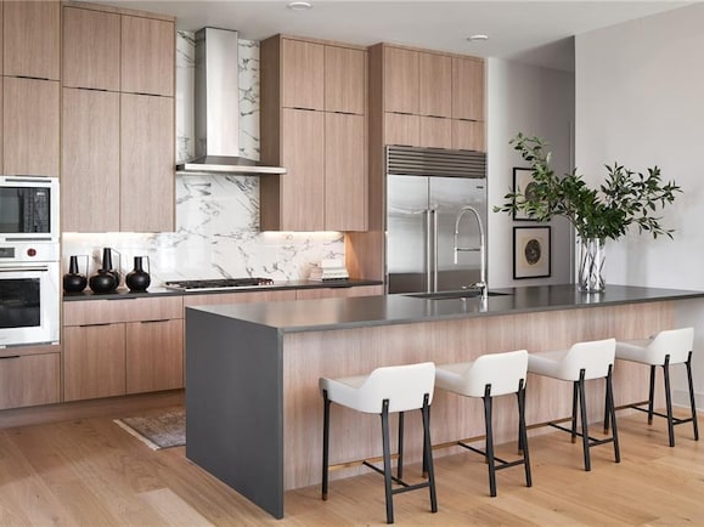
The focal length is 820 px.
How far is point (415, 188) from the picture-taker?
696 centimetres

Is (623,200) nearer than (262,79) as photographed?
Yes

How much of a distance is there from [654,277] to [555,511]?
109 inches

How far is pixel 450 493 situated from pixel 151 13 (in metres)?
3.94

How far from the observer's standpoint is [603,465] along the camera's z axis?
443cm

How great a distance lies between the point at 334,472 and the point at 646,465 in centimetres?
170

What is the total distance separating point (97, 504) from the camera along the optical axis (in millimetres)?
3798

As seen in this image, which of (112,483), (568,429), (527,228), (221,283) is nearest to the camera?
(112,483)

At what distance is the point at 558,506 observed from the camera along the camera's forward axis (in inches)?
149

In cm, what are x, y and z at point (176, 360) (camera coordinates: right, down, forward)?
(-124, 68, 581)

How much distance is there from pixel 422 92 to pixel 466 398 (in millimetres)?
3247

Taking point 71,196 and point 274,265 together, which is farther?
point 274,265

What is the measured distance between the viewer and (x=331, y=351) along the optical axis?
4047 mm

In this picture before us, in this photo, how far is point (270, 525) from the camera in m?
3.55

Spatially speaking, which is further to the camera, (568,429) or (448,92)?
(448,92)

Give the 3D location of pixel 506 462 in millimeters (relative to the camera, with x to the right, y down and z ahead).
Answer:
(835, 1074, 4433)

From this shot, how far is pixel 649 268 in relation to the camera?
5.98 meters

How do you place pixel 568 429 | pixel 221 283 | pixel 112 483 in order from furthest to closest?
pixel 221 283 > pixel 568 429 > pixel 112 483

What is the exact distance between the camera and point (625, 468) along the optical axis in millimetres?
4390

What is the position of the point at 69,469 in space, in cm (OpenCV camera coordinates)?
(-150, 109, 435)

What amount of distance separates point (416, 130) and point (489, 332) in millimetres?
2747

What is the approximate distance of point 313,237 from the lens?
709cm

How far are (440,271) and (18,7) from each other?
3.86 m
